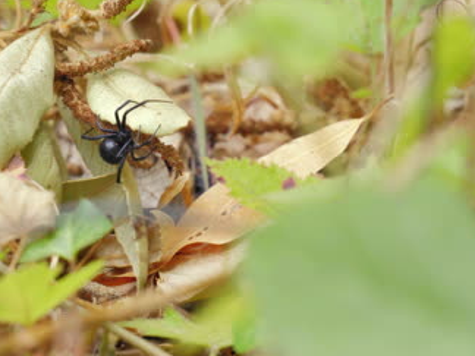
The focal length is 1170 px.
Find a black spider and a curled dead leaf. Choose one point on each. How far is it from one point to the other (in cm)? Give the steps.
Black spider: pixel (120, 138), depth: about 39.8 cm
Curled dead leaf: pixel (241, 219), depth: about 39.0 cm
Difference in the image plane: about 4.9 cm
Depth difference = 39.8 - 39.0 = 0.8 cm
Total distance = sqrt(difference in the image plane^2 + depth difference^2) = sqrt(4.9^2 + 0.8^2) = 5.0 cm
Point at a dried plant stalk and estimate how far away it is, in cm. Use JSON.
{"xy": [103, 59], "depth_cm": 39.4}
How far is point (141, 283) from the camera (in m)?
0.376
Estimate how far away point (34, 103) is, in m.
0.383
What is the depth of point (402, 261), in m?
0.230
